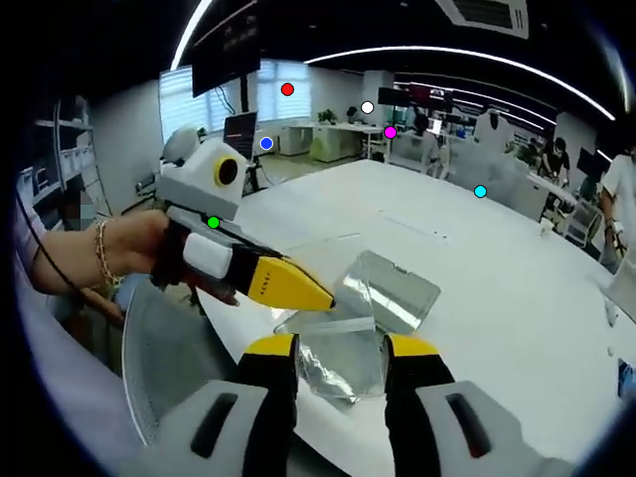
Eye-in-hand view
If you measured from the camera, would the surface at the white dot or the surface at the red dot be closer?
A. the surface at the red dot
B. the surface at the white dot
A.
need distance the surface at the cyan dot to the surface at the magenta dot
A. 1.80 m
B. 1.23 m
B.
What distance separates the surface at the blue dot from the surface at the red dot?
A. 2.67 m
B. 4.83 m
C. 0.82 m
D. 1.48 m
D.
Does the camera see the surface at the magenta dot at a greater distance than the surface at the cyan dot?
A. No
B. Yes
B.
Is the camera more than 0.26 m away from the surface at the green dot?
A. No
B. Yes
A.
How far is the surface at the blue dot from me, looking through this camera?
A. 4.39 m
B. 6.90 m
A.
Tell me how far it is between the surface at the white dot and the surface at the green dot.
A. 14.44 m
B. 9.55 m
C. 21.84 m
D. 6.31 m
D.
